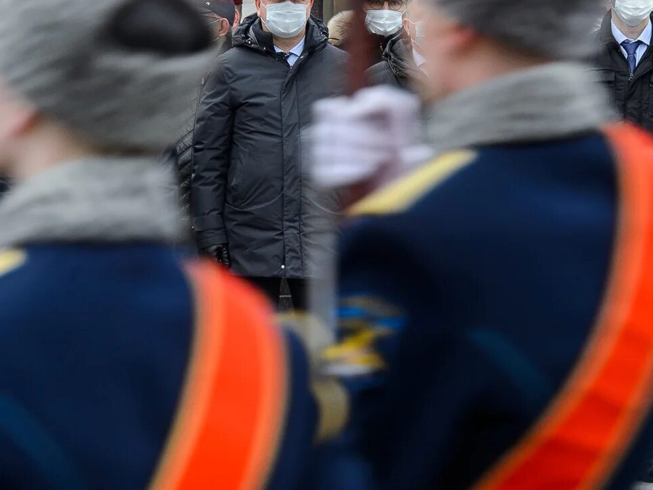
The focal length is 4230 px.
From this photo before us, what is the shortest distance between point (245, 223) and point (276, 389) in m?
12.1

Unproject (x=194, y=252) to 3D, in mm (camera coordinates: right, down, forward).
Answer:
(-523, 28, 16795)

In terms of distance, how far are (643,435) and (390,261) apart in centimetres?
43

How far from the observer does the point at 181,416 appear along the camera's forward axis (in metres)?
4.52

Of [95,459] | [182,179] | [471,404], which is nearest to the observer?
[95,459]

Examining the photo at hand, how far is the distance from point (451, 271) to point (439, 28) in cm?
51

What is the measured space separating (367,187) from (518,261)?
0.85 meters

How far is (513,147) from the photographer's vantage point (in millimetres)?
5645

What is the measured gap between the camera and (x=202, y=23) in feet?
15.8

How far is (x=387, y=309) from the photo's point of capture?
17.9 feet

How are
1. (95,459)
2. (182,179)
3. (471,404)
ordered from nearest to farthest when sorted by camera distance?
(95,459)
(471,404)
(182,179)

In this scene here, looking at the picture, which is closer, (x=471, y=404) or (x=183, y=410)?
(x=183, y=410)

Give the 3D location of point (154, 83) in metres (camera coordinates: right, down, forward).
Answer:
(-0.19, -0.18, 4.63)

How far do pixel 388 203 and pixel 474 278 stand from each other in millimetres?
165

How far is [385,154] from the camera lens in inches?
244

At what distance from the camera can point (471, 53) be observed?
18.9 feet

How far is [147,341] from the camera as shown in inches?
177

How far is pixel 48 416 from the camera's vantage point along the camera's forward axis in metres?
4.35

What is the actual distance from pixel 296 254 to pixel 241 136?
0.57 m

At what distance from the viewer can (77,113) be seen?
4.59 metres

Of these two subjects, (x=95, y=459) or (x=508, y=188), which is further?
(x=508, y=188)

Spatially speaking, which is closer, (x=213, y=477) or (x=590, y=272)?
(x=213, y=477)

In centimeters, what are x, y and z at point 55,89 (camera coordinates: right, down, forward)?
(-29, -17, 458)
